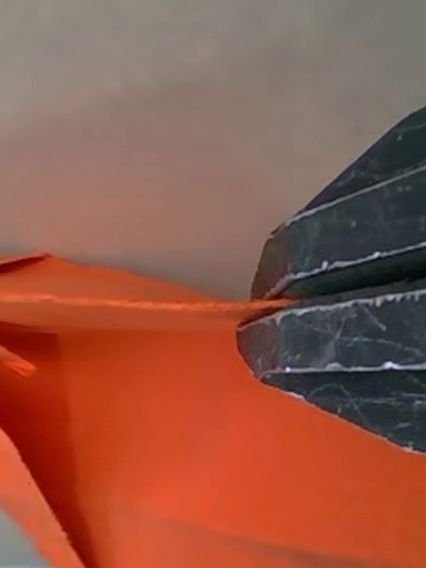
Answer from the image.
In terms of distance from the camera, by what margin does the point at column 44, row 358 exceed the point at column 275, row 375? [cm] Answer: about 8.1 cm
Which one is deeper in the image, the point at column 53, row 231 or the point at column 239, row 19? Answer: the point at column 53, row 231
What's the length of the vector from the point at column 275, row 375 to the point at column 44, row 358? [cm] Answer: about 9.2 cm
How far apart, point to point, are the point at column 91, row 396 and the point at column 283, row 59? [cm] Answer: about 8.3 cm
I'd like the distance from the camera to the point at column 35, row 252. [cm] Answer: about 15.4 cm
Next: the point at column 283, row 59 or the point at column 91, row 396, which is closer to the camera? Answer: the point at column 283, row 59
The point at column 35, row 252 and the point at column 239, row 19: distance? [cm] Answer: about 6.7 cm
